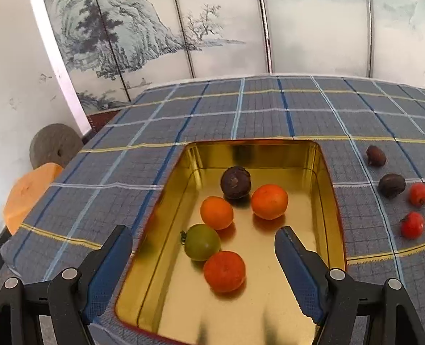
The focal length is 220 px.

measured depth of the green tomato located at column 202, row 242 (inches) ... 7.9
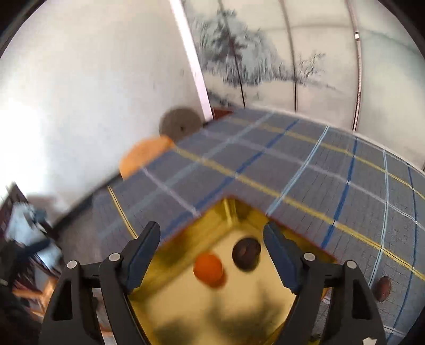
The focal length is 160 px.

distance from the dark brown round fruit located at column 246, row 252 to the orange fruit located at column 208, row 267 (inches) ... 1.9
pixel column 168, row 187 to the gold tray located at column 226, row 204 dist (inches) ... 6.1
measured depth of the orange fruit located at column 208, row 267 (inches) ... 6.6
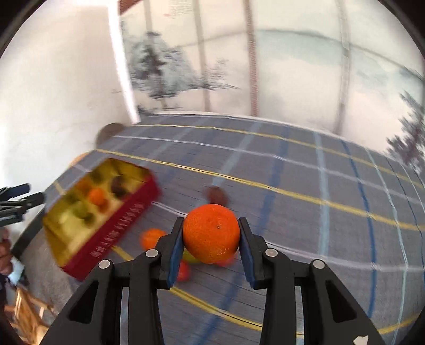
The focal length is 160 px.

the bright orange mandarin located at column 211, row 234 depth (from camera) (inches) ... 3.7
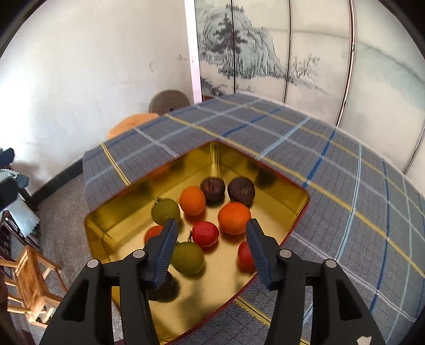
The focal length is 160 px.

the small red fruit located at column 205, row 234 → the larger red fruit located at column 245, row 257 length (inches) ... 1.9
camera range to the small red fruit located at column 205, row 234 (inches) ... 6.8
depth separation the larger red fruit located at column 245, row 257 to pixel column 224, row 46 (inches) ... 36.0
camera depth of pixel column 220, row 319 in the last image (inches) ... 4.8
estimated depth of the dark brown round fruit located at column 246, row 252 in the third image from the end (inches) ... 6.9
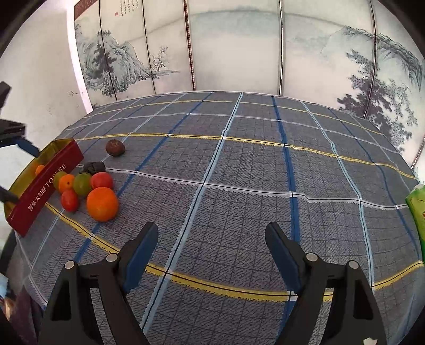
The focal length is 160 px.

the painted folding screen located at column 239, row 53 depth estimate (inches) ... 25.4
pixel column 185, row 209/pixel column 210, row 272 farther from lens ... pixel column 185, row 209
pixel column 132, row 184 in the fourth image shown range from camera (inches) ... 7.7
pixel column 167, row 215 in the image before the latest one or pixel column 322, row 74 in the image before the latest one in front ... pixel column 167, row 215 in the image before the latest one
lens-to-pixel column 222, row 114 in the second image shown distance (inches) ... 63.8
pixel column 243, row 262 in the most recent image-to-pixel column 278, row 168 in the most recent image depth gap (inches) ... 3.2
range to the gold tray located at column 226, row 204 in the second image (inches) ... 9.1
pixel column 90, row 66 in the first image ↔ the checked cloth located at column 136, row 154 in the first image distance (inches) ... 52.6
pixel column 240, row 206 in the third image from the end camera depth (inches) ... 10.2
